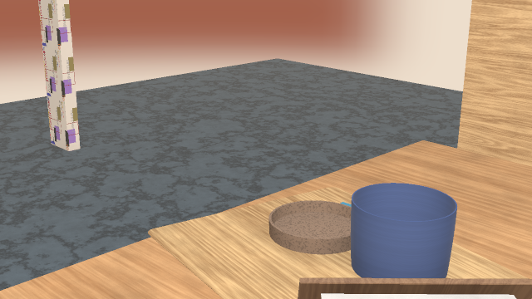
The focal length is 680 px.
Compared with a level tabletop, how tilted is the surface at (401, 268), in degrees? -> About 87 degrees.
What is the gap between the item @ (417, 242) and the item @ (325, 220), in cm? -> About 0.6 cm.
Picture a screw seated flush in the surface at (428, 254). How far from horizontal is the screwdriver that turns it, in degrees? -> About 2 degrees.
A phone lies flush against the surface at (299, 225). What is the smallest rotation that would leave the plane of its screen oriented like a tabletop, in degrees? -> About 0 degrees.
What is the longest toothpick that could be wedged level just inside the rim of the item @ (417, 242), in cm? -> About 9.2 cm.
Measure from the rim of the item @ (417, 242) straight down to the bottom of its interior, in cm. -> About 6.3 cm.
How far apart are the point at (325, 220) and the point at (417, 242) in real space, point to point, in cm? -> About 16.4 cm.
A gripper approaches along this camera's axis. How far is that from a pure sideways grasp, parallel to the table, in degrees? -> About 17 degrees.
